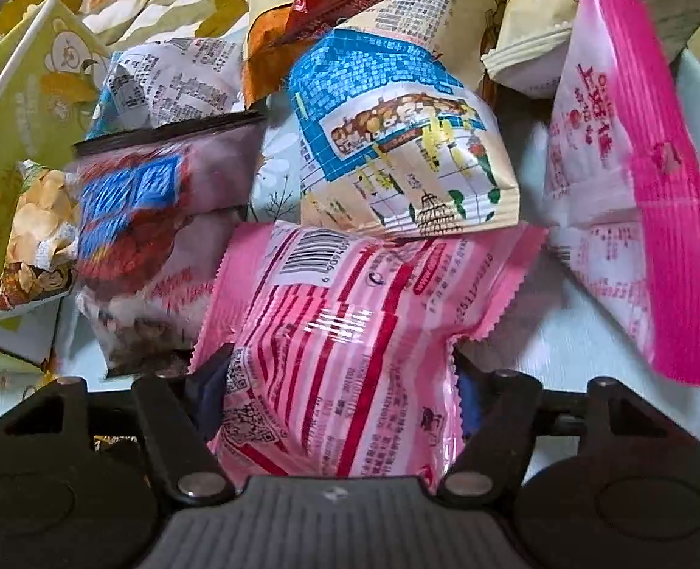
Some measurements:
Given pixel (73, 90) and pixel (406, 199), return the one farther from the camera.
A. pixel (406, 199)
B. pixel (73, 90)
B
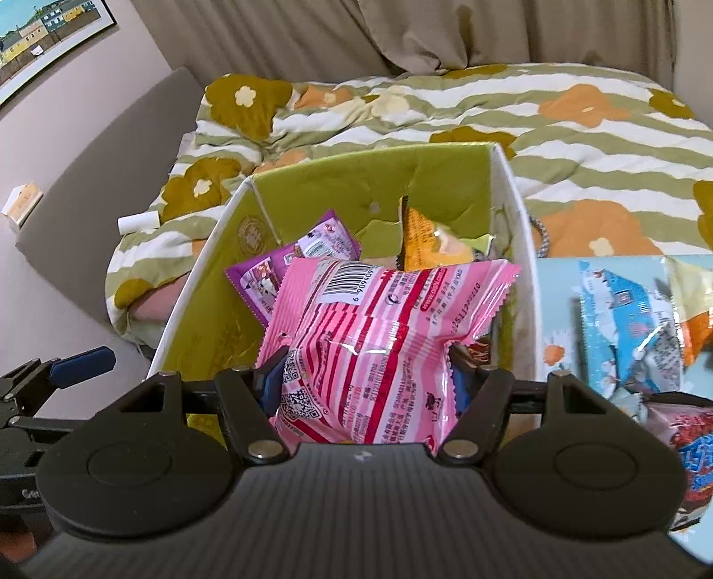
Given pixel (273, 50) and pixel (354, 136), return the one farther from the camera.
A. pixel (354, 136)
B. pixel (273, 50)
B
